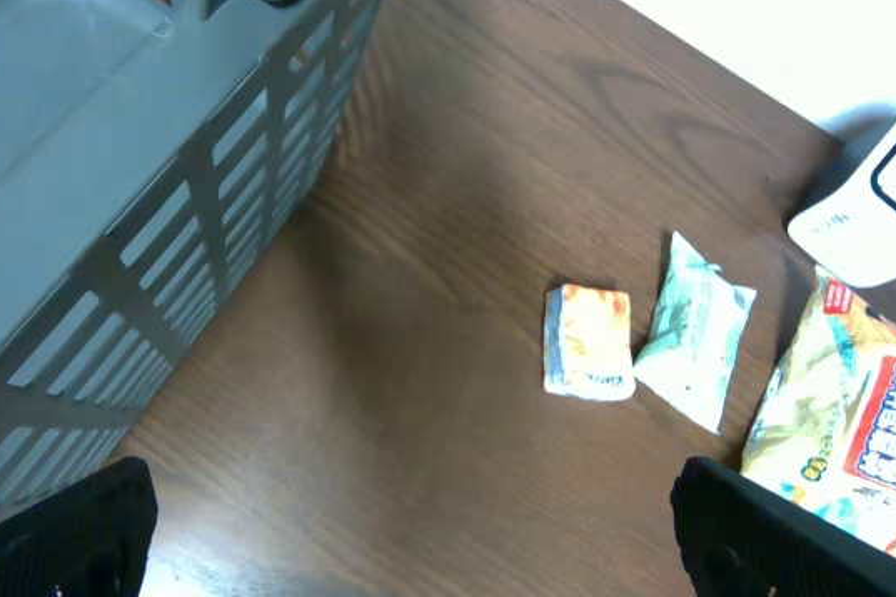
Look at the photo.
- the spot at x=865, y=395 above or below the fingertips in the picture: above
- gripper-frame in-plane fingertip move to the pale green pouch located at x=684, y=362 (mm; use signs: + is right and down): (+186, +127)
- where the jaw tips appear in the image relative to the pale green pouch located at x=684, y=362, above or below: below
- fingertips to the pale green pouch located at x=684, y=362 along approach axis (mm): 237
